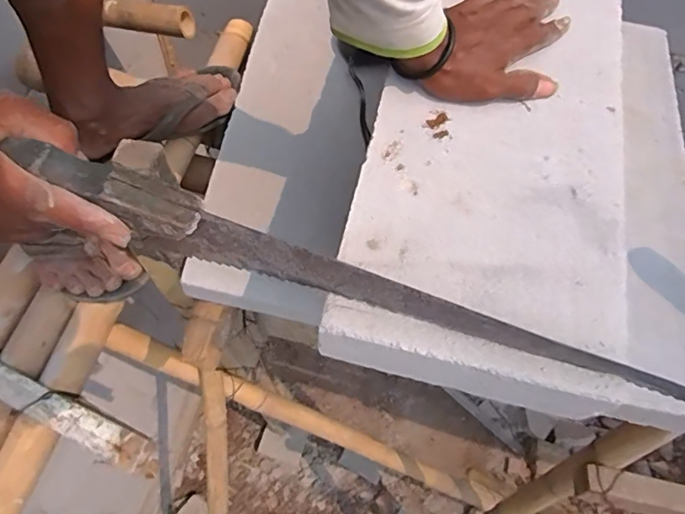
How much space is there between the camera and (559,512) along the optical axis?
251.0cm

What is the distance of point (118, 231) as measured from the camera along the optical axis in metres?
0.288

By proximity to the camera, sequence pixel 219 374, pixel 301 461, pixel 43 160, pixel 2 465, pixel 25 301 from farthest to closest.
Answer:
pixel 301 461
pixel 219 374
pixel 25 301
pixel 2 465
pixel 43 160

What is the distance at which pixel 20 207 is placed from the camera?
263mm

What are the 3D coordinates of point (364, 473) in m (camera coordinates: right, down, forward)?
(0.112, 1.072, 2.666)

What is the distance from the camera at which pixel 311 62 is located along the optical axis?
696 mm

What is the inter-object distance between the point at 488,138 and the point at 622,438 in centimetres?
71.0

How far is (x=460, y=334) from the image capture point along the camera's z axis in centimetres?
33.7

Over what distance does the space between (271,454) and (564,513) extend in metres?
1.427

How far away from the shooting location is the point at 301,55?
0.693 m

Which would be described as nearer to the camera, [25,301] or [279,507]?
[25,301]

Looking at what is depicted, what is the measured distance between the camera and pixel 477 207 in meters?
0.375

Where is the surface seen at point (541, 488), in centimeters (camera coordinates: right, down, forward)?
(40.1, 46.1, 107.6)

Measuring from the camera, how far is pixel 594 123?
41.4 cm

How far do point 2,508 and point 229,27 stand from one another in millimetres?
687

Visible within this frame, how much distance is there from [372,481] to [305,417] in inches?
59.92

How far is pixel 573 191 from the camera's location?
15.17 inches

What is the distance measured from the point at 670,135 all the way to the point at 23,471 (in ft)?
2.984

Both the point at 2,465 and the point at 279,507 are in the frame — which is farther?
the point at 279,507

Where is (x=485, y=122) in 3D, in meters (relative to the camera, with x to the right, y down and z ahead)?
(0.117, -0.111, 0.411)

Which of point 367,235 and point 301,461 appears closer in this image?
point 367,235

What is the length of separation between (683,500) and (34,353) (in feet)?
3.104

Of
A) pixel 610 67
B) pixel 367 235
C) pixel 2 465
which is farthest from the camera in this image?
pixel 2 465
